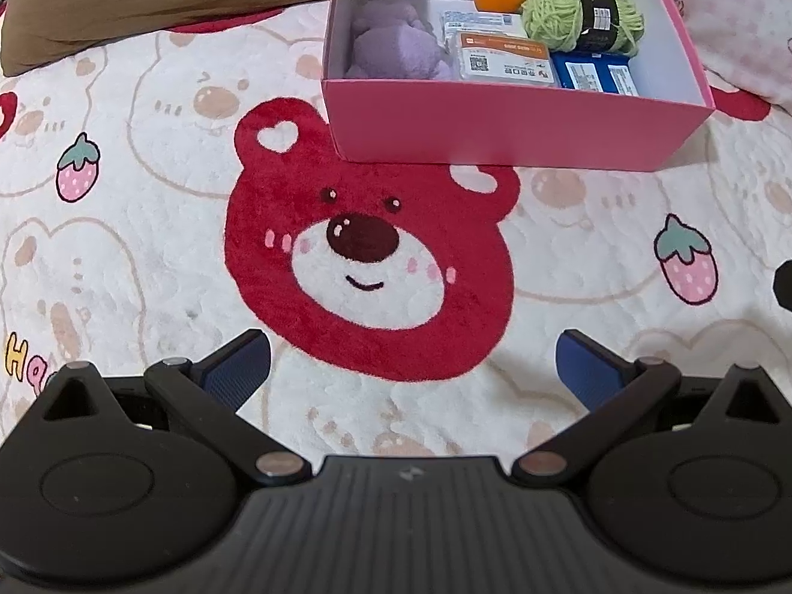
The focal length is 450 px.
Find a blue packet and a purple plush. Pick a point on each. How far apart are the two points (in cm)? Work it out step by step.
Blue packet: pixel (578, 71), depth ≈ 37.2 cm
Purple plush: pixel (384, 52), depth ≈ 35.0 cm
Difference in the image plane ≈ 17.4 cm
Depth difference = 37.2 − 35.0 = 2.2 cm
Distance = √(difference in the image plane² + depth difference²) = √(17.4² + 2.2²) = 17.5 cm
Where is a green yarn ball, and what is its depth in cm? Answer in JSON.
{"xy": [551, 6], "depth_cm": 34.1}
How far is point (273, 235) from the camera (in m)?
0.329
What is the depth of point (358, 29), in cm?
37.4
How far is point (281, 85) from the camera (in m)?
0.381
